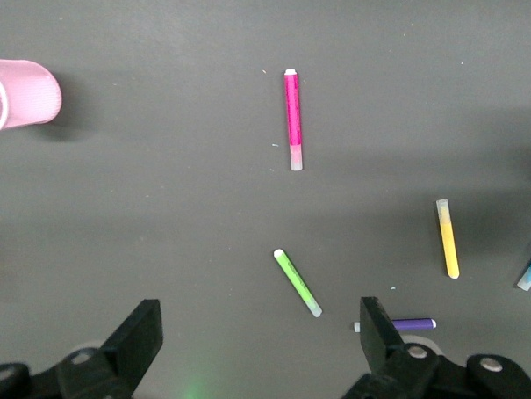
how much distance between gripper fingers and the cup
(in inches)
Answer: 16.3 in
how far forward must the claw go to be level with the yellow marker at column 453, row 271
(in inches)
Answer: 13.7 in
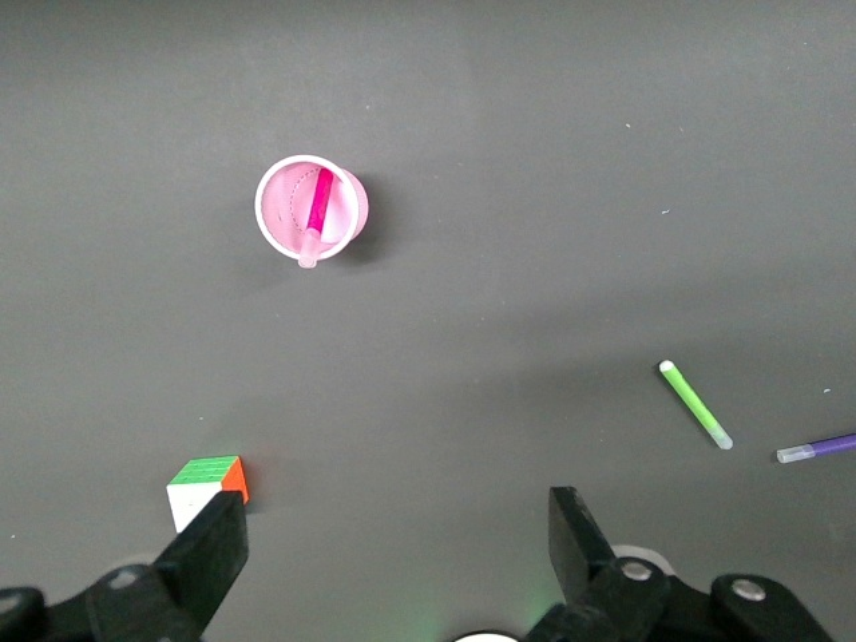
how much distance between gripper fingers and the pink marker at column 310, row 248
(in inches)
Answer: 13.0 in
